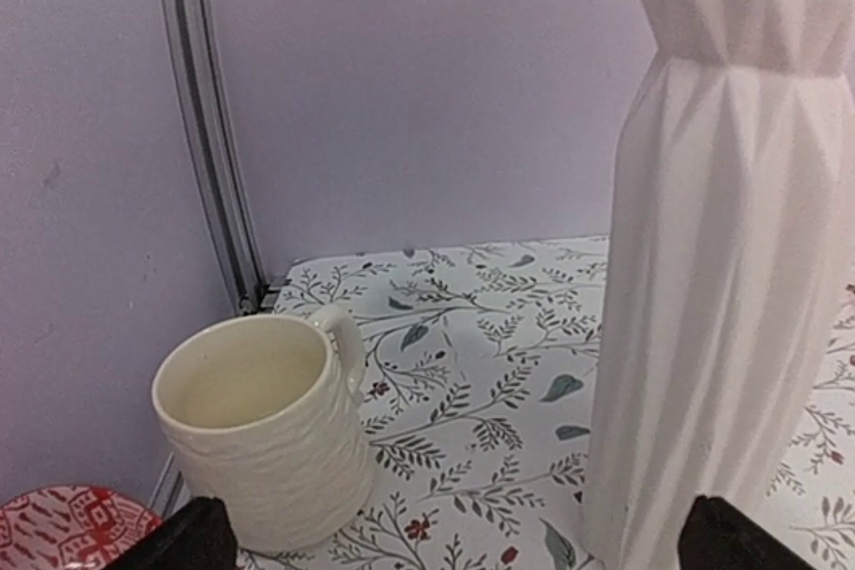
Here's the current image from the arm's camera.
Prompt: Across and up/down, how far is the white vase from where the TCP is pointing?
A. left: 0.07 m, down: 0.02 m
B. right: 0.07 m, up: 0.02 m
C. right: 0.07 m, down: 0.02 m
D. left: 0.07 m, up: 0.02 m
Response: B

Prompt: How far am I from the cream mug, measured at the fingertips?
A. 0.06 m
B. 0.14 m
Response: B

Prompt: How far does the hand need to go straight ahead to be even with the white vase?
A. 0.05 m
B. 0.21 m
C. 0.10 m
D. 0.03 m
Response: A

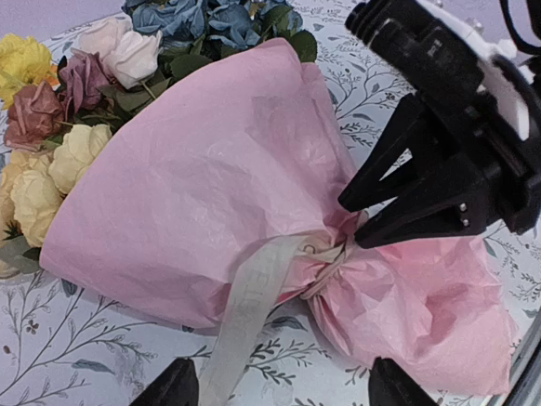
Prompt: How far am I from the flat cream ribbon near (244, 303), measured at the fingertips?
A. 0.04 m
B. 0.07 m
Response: B

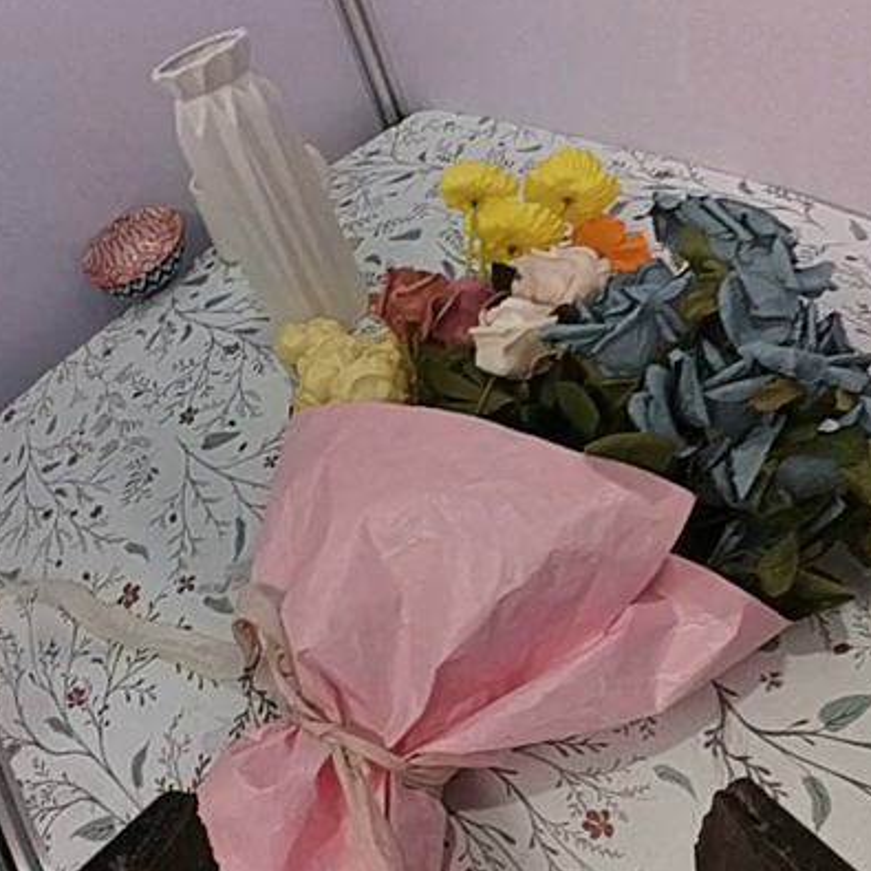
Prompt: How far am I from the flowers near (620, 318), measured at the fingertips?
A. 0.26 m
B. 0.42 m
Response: A

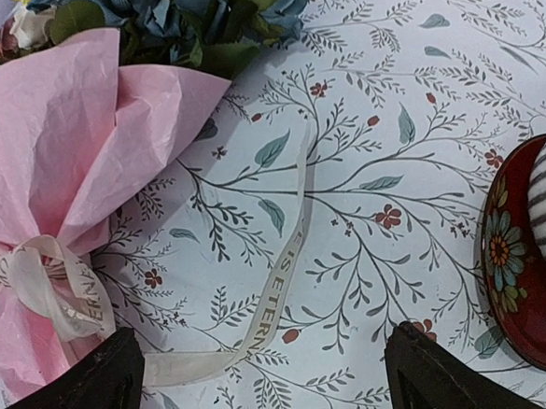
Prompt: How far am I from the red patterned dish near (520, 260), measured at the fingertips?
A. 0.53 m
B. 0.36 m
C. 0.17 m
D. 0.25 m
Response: C

